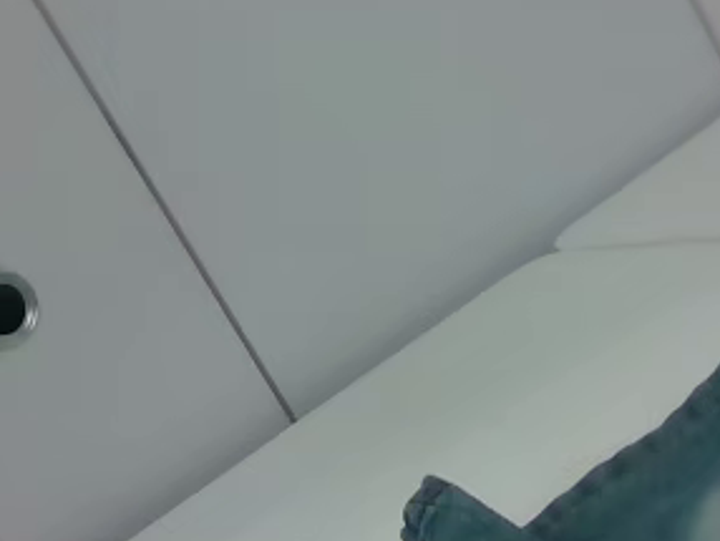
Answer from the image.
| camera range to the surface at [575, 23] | 102.2 cm |
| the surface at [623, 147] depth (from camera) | 104.0 cm |
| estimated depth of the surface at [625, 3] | 103.5 cm |
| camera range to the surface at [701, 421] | 61.8 cm |
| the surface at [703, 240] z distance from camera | 84.1 cm |
